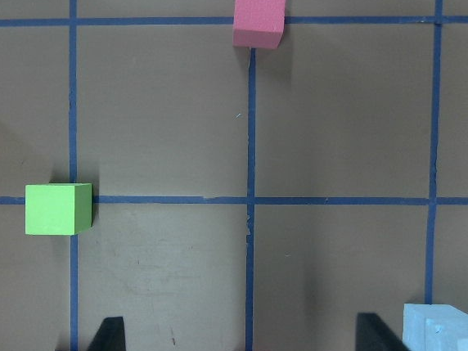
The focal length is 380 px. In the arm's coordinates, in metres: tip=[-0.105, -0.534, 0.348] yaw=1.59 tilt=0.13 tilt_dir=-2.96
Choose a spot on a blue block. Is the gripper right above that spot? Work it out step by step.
Blue block: pixel (438, 337)
Spot straight below the gripper: (225, 232)
Gap right in the picture ≈ 0.246 m
Gap up in the picture ≈ -0.118 m
Picture right, in the arm's axes = (cos(yaw), sin(yaw)) = (cos(1.59), sin(1.59)) = (-0.019, 1.000)
Picture up, in the arm's axes = (-sin(yaw), cos(yaw)) = (-1.000, -0.019)
Move = gap right × picture right + gap up × picture up = 0.246 × (-0.019, 1.000) + (-0.118) × (-1.000, -0.019) = (0.113, 0.248) m
Target = tip + move = (-0.105, -0.534) + (0.113, 0.248) = (0.008, -0.286) m
Length of the move = √(0.113² + 0.248²) = 0.273 m
Lined up (within 0.02 m)? 0.273 ≥ 0.02, so no
